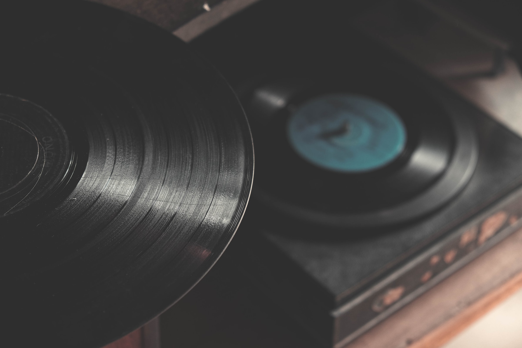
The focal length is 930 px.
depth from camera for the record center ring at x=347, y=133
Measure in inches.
27.6 inches
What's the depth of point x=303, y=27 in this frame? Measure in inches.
30.6 inches
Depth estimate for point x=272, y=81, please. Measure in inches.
28.3 inches
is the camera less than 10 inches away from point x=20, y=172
no
